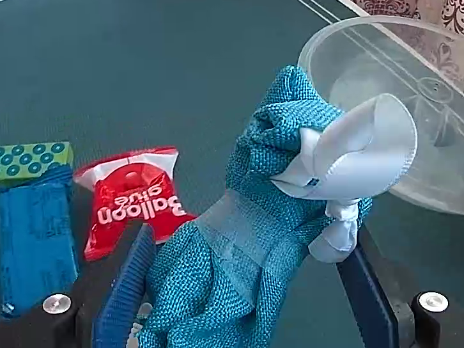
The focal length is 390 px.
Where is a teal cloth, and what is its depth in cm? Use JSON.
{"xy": [204, 338], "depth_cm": 8.9}
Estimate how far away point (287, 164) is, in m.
0.096
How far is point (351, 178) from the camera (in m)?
0.089
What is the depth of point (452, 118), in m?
0.298
